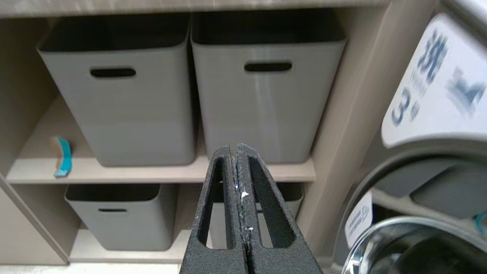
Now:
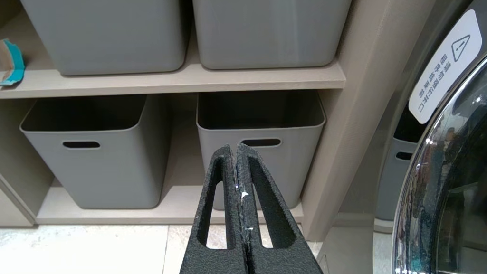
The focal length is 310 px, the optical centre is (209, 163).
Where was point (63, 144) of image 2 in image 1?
[98, 209]
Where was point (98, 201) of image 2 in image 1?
[120, 245]
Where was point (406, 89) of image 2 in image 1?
[346, 212]
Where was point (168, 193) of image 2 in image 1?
[177, 239]
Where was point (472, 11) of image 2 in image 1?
[370, 194]
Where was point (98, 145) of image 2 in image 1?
[125, 210]
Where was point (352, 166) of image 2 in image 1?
[323, 233]
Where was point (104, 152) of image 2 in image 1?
[130, 215]
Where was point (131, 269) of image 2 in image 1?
out of view
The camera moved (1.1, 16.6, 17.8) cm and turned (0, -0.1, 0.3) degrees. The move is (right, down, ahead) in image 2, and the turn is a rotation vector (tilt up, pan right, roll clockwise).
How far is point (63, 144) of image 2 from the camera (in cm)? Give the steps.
Match in image 1: (98, 209)
Lens distortion: small
Corrected for the turn = (98, 209) rotated by (0, 0.1, -0.3) degrees = (99, 210)
Shift in y = 210 − 144 = 66 px
Pixels from centre = 210 − 163 = 47 px
Depth = (focal length × move down − pixels from centre × move ahead) ÷ shift = (310 × 16.6 − 47 × 17.8) ÷ 66 = (5146 − 836.6) ÷ 66 = 4309.4 ÷ 66 = 65.3 cm
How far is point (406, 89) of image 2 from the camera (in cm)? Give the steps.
Match in image 1: (346, 212)
Lens distortion: small
Corrected for the turn = (346, 212) rotated by (0, 0.1, -0.3) degrees = (347, 211)
Shift in y = 211 − 89 = 122 px
Pixels from centre = 211 − 163 = 48 px
Depth = (focal length × move down − pixels from centre × move ahead) ÷ shift = (310 × 16.6 − 48 × 17.8) ÷ 122 = (5146 − 854.4) ÷ 122 = 4291.6 ÷ 122 = 35.2 cm
